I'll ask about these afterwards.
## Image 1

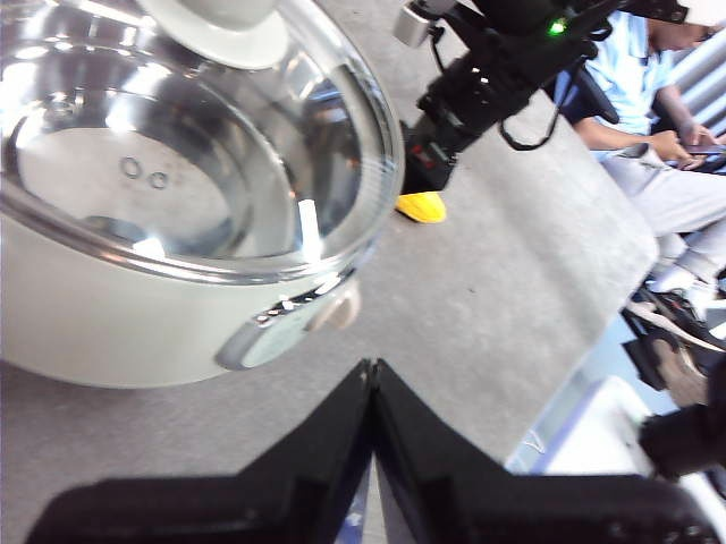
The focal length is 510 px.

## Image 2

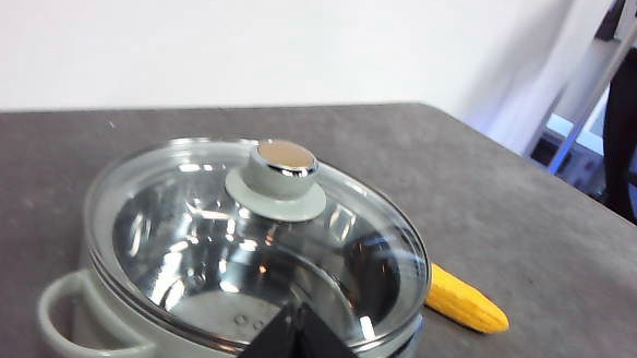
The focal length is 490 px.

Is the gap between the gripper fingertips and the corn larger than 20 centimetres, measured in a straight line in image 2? Yes
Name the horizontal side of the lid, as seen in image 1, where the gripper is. Right
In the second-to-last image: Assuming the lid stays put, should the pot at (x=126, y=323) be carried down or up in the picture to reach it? Up
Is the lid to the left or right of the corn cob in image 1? Left
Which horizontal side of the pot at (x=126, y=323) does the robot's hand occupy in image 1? Right
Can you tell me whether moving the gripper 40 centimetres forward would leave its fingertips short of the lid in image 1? No
